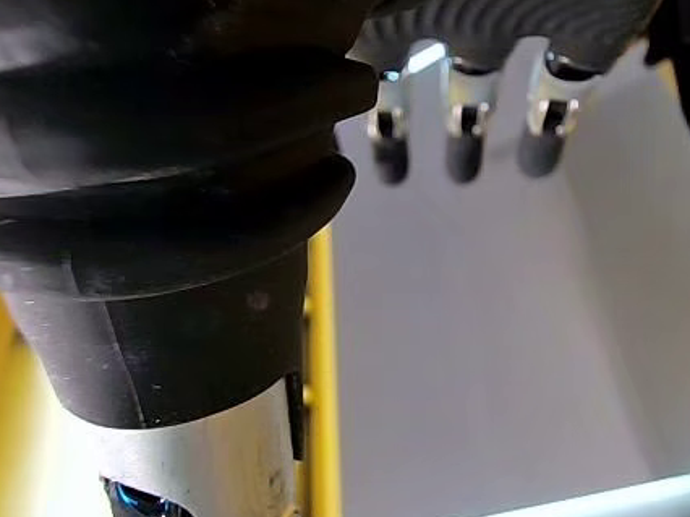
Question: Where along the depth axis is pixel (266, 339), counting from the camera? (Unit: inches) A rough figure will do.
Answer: approx. 3 in

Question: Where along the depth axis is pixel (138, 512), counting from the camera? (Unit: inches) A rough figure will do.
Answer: approx. 4 in

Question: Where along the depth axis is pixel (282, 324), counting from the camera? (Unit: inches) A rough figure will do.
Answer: approx. 3 in

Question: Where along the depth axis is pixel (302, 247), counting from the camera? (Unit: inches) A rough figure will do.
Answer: approx. 3 in

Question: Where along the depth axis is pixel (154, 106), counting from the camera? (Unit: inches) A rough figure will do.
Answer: approx. 2 in

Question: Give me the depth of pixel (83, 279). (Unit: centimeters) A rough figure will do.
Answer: approx. 6 cm

